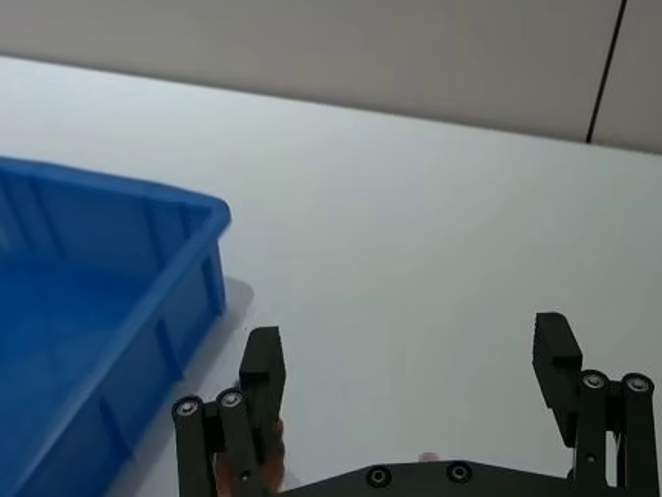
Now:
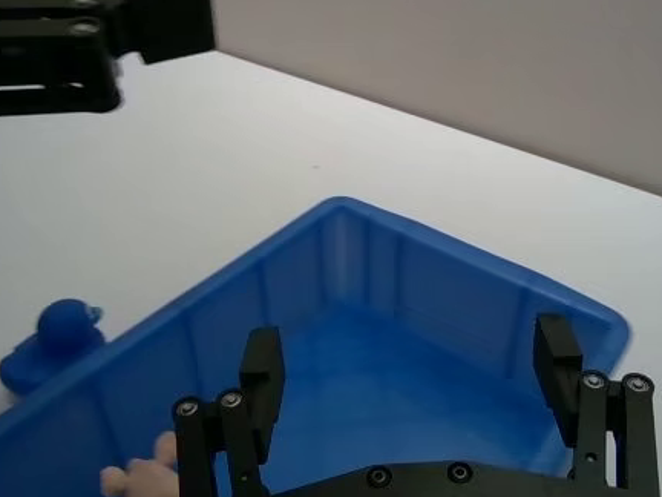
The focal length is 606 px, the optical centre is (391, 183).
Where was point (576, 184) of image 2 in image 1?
[249, 109]
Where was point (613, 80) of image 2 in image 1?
[258, 10]
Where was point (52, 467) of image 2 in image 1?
out of view
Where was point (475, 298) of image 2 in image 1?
[113, 218]
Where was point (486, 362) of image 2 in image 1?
[143, 272]
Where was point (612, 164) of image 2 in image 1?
[279, 86]
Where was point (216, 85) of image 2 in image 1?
out of view
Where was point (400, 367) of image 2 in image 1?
[65, 296]
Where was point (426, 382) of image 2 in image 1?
[90, 302]
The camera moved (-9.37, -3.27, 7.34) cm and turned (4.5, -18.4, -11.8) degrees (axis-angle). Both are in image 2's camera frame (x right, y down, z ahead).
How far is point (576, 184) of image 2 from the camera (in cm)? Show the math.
Match in image 1: (249, 109)
Lens distortion: small
With the camera's turn undone = (249, 109) rotated by (-4.5, 18.4, 11.8) degrees = (458, 151)
Disparity in x = 458 - 576 = -118 px
Pixels from centre = 458 - 391 = 67 px
Depth = (focal length * move right - pixels from centre * move ahead) / disparity = (606 * (-9.37) - 67 * 7.34) / (-118) = (-5678.22 - 491.78) / (-118) = -6170 / (-118) = 52.3 cm
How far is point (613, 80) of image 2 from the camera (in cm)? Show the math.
Match in image 1: (258, 10)
Lens distortion: small
With the camera's turn undone = (258, 10) rotated by (-4.5, 18.4, 11.8) degrees = (487, 59)
Disparity in x = 487 - 613 = -126 px
Pixels from centre = 487 - 391 = 96 px
Depth = (focal length * move right - pixels from centre * move ahead) / disparity = (606 * (-9.37) - 96 * 7.34) / (-126) = (-5678.22 - 704.64) / (-126) = -6382.86 / (-126) = 50.7 cm
